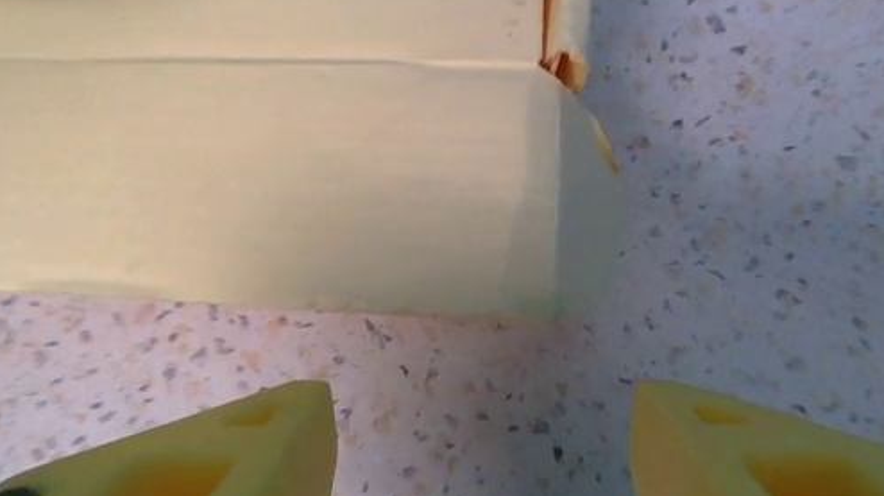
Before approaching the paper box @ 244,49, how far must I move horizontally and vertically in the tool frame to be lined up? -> It's 3.8 cm to the left and 3.8 cm up.
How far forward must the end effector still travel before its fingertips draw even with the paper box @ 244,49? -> The paper box @ 244,49: 4.0 cm.
